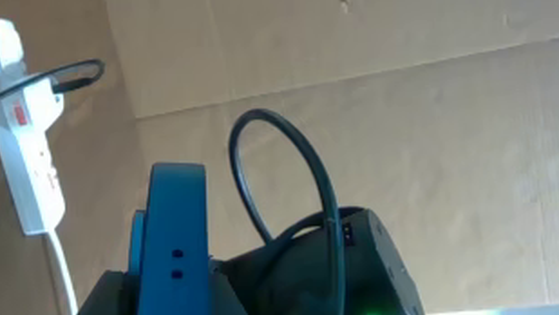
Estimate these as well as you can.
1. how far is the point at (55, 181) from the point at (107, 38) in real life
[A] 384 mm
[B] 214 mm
[A]
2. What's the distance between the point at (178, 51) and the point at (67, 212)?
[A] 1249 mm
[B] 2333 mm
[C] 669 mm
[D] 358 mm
[D]
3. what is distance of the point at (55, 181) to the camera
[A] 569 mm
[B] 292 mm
[A]
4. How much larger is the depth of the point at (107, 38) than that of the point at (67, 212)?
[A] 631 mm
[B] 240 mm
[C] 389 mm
[B]
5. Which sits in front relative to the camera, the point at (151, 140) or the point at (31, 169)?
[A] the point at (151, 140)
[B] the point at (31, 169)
[B]
